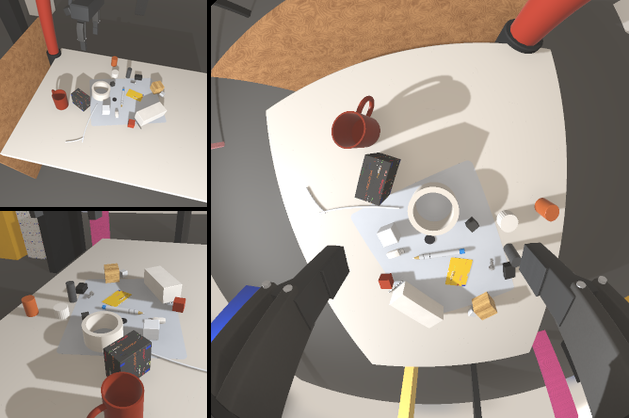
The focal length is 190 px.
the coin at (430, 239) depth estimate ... 42.9 centimeters
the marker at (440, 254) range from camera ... 42.8 centimeters
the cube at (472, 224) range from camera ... 38.8 centimeters
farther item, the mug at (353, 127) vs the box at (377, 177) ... The mug
